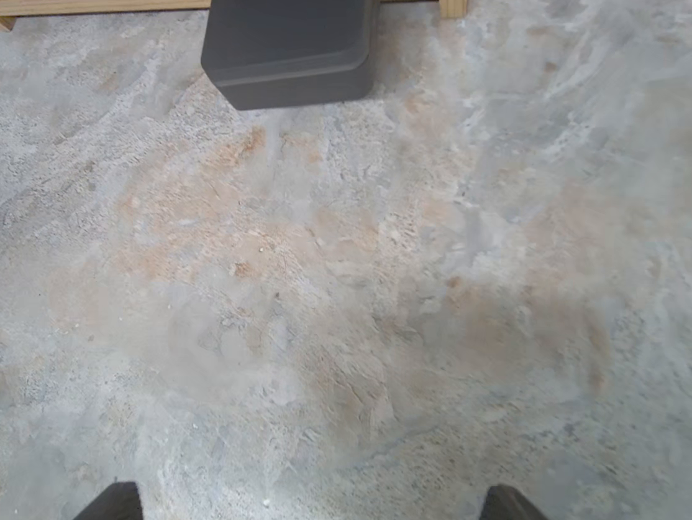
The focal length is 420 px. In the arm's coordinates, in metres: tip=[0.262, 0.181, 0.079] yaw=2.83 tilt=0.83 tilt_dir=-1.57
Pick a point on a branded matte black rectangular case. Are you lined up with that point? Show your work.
Branded matte black rectangular case: at (291, 20)
Where the gripper would land if lowered vertically: (387, 461)
Offset right in the image ≈ -0.024 m
Offset up in the image ≈ 0.158 m
Image right, in the arm's axes = (cos(yaw), sin(yaw)) = (cos(2.83), sin(2.83)) = (-0.952, 0.307)
Image up, in the arm's axes = (-sin(yaw), cos(yaw)) = (-0.307, -0.952)
Move = offset right × image right + offset up × image up = -0.024 × (-0.952, 0.307) + 0.158 × (-0.307, -0.952) = (-0.026, -0.158) m
Goal = tip + move = (0.262, 0.181) + (-0.026, -0.158) = (0.236, 0.023) m
Distance to move = √((-0.026)² + (-0.158)²) = 0.160 m
Lined up (within 0.02 m)? 0.160 ≥ 0.02, so no
